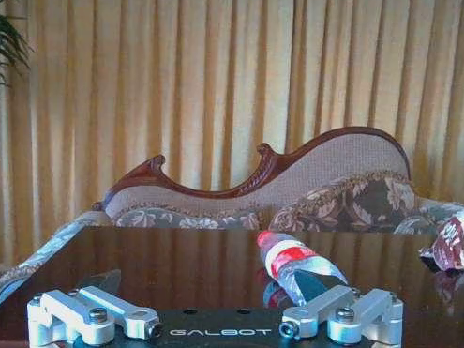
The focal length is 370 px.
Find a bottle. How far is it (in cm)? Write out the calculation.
Position in the image: (285, 254)
Opposite edges: (276, 282), (311, 250)
Apparent size = sqrt((311 - 276)**2 + (282 - 250)**2) = 47 px
True size ~ 6.3 cm
Distance = focal length * true size / apparent size = 370 * 6.3 / 47 = 49.6 cm
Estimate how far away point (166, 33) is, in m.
2.35
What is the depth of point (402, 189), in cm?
172.7
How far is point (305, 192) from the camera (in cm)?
188.9
